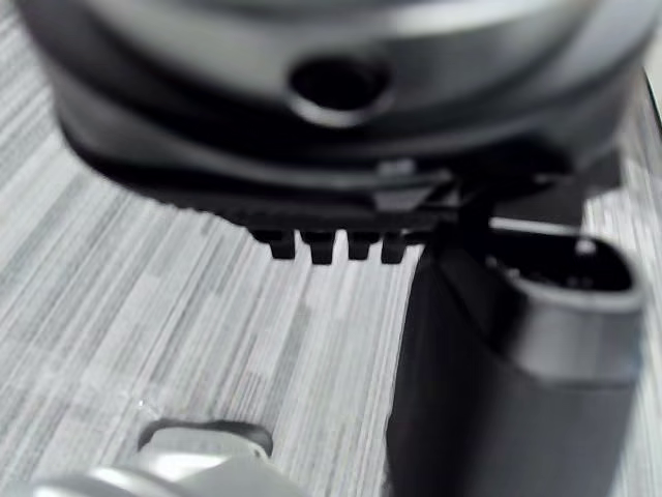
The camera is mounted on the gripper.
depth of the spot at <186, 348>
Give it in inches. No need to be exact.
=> about 20 in
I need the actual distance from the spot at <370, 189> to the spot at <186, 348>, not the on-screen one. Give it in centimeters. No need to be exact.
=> about 54 cm
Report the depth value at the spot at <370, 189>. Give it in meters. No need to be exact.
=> about 0.06 m
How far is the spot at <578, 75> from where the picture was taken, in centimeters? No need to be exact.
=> about 5 cm
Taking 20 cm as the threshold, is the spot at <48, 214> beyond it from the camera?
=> yes
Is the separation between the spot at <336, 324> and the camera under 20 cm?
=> no
